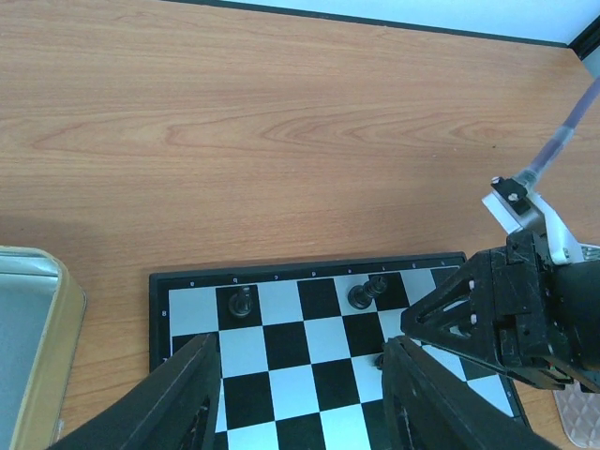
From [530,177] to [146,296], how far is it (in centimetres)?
27.7

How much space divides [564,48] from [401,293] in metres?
0.62

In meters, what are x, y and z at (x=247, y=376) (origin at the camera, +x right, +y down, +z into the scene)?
(-0.034, 0.103, 0.249)

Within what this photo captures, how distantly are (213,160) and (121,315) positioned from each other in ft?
0.51

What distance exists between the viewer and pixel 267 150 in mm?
363

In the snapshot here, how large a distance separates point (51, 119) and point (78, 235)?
118 millimetres

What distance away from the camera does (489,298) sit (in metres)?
0.20

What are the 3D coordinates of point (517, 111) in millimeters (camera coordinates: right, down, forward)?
(311, -162, 512)

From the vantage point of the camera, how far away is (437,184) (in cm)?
40.4

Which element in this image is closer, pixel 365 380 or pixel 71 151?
pixel 365 380

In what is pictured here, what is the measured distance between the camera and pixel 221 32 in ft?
1.40

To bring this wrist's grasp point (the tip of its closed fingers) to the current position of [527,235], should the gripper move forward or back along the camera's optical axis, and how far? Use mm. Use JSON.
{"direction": "forward", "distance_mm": 99}

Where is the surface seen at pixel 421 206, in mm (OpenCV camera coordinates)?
(130, -20, 382)

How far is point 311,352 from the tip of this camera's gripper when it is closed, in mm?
183

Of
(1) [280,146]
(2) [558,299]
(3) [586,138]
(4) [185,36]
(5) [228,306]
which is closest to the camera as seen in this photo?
(2) [558,299]

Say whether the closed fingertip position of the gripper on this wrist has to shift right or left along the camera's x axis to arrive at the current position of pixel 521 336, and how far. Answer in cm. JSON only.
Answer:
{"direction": "right", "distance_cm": 10.7}

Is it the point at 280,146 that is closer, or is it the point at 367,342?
the point at 367,342

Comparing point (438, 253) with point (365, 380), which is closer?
point (365, 380)

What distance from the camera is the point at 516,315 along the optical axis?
0.18 metres

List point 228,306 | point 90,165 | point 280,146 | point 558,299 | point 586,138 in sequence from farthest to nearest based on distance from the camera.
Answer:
point 586,138, point 280,146, point 90,165, point 228,306, point 558,299

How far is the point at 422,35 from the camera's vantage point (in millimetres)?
536

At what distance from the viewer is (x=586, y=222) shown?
44.1 cm

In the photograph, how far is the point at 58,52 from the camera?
35.2 centimetres

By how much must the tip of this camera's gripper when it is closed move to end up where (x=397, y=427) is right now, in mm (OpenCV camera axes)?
(22, 12, -10)

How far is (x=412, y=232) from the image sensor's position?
36.4cm

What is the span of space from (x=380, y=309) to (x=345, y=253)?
0.06 m

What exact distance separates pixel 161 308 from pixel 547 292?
0.23 m
